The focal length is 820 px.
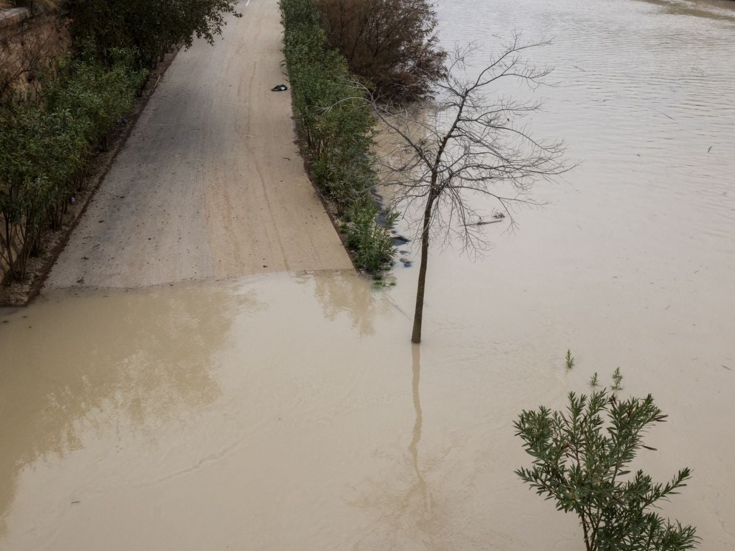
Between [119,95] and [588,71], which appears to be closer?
[119,95]

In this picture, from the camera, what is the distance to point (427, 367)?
27.0 ft

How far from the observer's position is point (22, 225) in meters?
9.38

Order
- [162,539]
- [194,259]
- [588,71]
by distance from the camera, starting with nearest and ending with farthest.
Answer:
[162,539], [194,259], [588,71]

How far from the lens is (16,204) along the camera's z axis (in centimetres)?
818

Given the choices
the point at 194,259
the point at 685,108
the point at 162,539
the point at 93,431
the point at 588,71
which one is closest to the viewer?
the point at 162,539

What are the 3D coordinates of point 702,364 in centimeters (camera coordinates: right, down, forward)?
(331, 88, 855)

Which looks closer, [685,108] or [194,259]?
[194,259]

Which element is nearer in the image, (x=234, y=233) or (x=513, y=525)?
(x=513, y=525)

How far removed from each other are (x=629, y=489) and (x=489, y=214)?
783cm

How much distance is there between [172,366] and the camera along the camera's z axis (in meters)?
7.91

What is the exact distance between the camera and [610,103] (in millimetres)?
19064

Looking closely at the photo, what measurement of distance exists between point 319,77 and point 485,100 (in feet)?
18.1

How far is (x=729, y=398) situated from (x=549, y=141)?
892 cm

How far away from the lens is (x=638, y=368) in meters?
8.39

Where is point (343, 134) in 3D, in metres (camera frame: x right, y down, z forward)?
(-0.35, -2.06, 11.95)

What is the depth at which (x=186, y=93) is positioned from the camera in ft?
56.7

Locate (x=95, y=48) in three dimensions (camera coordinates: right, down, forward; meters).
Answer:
(-4.67, -3.89, 13.61)

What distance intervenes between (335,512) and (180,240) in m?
5.19

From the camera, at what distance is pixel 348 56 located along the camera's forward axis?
1937 centimetres

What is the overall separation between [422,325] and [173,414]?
9.84 ft

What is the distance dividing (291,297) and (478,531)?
3943 mm

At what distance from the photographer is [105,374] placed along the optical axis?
25.3 feet
